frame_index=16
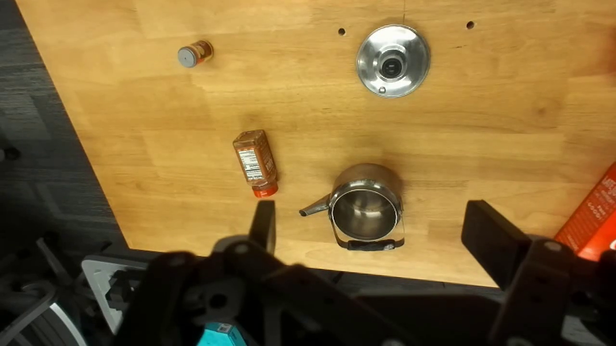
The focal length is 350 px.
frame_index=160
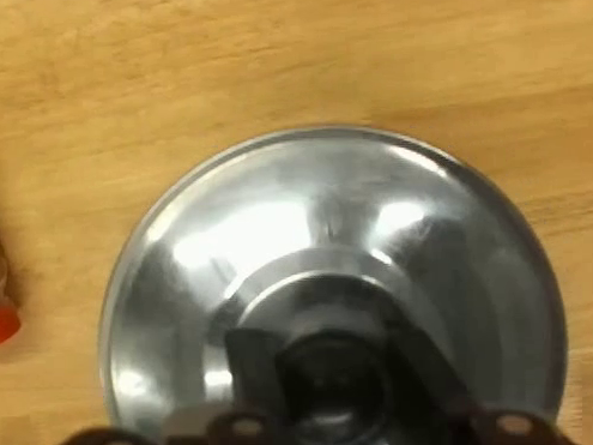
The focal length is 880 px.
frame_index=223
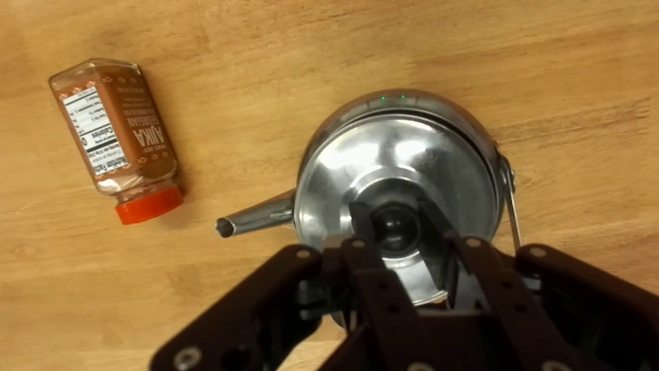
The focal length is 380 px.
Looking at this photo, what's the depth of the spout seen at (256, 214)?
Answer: about 21.8cm
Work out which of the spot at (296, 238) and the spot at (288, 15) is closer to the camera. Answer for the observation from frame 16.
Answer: the spot at (288, 15)
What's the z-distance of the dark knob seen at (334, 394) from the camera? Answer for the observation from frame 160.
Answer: about 16.6cm
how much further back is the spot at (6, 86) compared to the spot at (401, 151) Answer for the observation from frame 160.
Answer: about 21.4cm
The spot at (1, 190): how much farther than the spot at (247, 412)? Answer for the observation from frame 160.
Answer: about 27.8cm
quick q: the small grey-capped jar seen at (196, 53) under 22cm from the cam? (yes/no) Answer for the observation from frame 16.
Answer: no
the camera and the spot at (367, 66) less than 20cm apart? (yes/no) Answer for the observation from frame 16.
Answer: no
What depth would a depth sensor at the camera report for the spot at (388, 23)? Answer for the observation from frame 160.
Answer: about 39.0cm
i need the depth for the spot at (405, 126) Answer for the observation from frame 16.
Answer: about 52.1cm
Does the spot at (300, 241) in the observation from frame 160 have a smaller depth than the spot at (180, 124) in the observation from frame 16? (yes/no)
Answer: yes
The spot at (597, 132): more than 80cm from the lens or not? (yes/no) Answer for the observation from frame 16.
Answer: no
